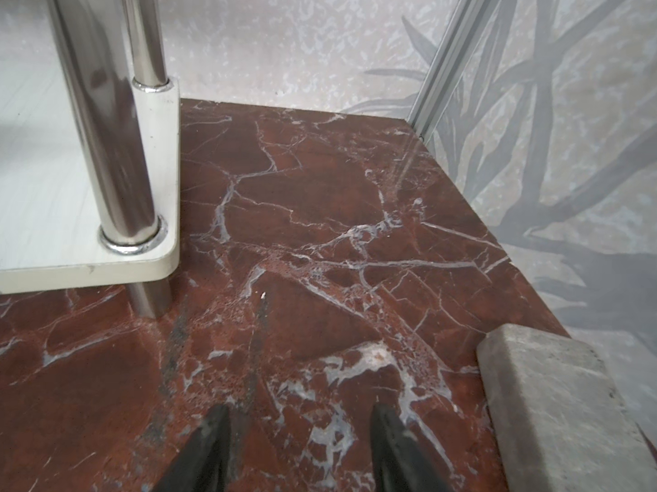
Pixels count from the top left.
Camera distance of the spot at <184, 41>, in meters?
0.355m
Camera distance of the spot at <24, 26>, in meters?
0.301m
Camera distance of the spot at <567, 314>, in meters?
0.335m
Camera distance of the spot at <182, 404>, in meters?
0.161m
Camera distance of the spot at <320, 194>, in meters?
0.310m
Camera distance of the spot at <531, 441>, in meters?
0.174m
